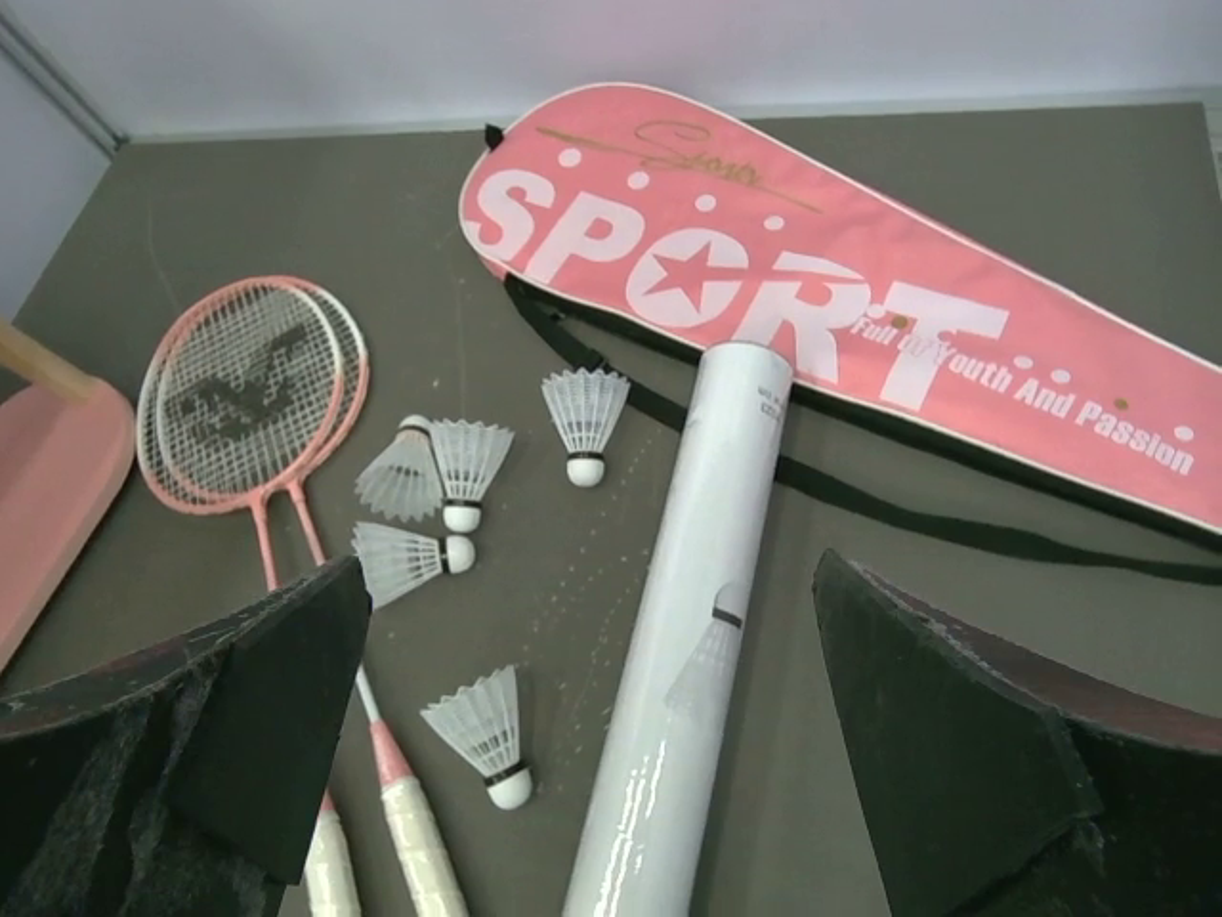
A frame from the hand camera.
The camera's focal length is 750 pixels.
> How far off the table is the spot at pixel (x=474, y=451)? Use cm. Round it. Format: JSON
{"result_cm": 4}
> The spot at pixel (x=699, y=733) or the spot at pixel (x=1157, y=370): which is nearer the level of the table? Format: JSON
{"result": "spot at pixel (x=1157, y=370)"}
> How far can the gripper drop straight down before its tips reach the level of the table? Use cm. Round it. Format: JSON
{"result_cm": 35}
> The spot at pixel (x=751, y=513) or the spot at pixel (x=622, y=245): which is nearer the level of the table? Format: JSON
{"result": "spot at pixel (x=622, y=245)"}
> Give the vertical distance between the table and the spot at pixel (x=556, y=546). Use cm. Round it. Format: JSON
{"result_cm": 0}
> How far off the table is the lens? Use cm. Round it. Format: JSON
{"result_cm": 49}
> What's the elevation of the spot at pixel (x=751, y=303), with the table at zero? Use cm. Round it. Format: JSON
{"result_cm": 2}
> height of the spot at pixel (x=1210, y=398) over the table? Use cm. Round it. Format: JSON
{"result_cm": 2}
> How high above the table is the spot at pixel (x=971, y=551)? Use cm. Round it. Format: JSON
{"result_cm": 0}
